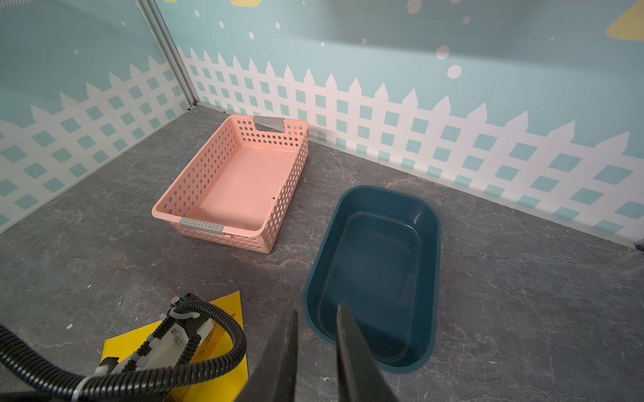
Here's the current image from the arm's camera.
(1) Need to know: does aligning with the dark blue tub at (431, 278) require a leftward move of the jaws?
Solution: No
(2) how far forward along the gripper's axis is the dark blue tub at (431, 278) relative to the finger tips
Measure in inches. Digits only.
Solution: 6.4
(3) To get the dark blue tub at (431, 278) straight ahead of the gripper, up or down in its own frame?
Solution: down
